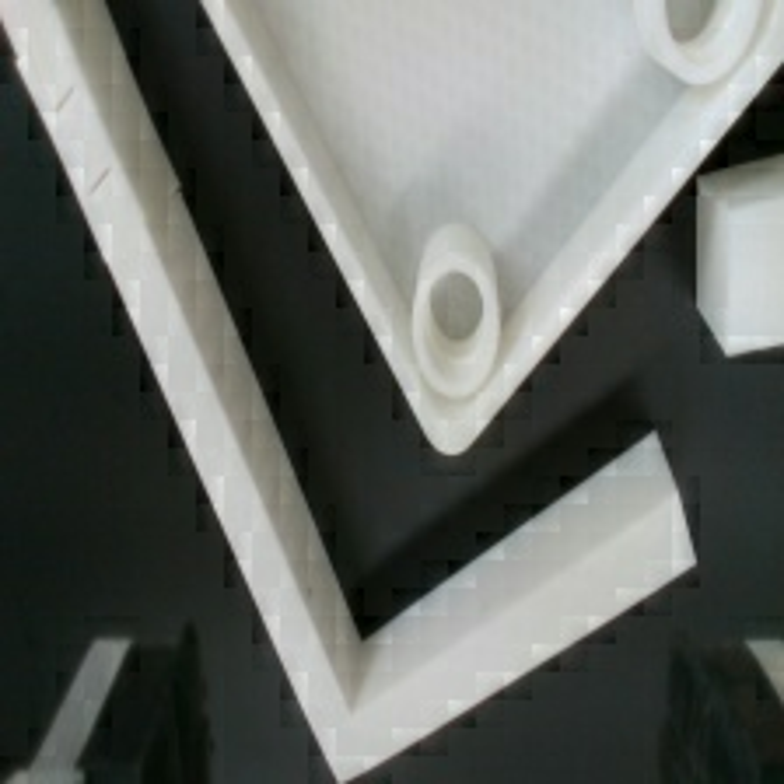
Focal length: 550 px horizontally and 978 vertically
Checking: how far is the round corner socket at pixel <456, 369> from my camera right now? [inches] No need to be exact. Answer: 9 inches
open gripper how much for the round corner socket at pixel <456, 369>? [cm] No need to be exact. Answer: 3 centimetres
